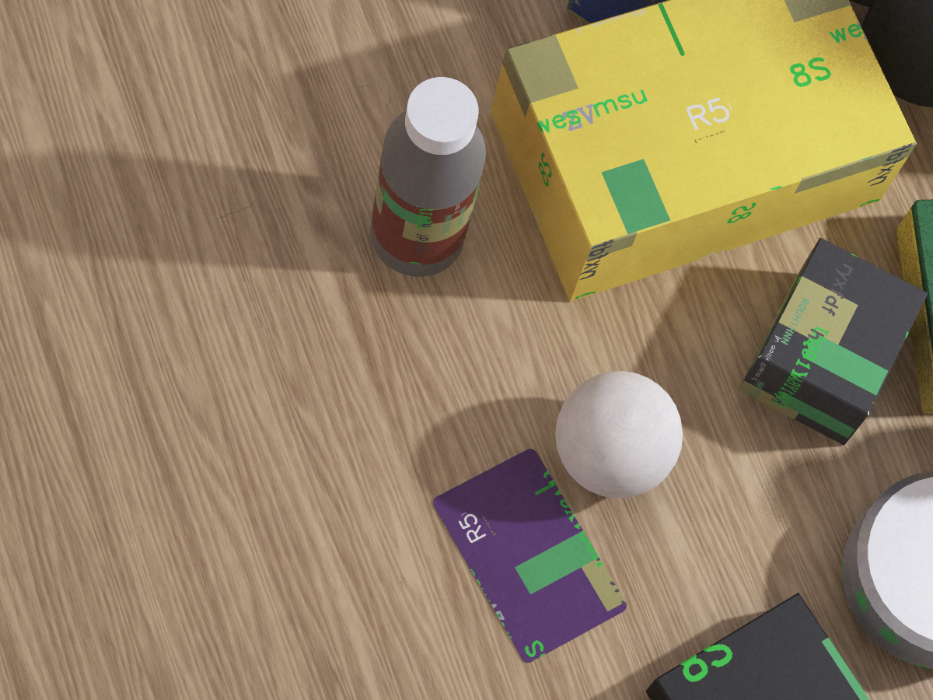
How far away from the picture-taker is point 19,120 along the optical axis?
1135mm

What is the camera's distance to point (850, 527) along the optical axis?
1.107 metres

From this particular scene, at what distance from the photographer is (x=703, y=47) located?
1.109 metres

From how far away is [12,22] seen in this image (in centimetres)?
115.2

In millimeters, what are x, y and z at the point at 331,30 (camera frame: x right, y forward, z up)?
(-65, 1168, 154)

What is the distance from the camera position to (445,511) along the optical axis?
108.9cm

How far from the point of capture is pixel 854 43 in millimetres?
1118

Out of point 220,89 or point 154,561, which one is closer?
point 154,561

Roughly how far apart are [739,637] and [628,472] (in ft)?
0.284

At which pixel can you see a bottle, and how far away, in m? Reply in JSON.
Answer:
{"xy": [428, 179], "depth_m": 1.034}

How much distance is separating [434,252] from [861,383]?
202 millimetres

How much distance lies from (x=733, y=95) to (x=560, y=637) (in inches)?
10.16

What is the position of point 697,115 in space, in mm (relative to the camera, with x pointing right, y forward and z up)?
(105, 1097, 106)

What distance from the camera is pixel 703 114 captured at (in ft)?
3.599

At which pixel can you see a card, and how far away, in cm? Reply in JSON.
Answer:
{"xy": [529, 554], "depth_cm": 108.6}

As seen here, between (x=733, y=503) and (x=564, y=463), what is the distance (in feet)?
0.282

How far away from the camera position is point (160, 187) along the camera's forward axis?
44.52 inches

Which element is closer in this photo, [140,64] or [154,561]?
[154,561]
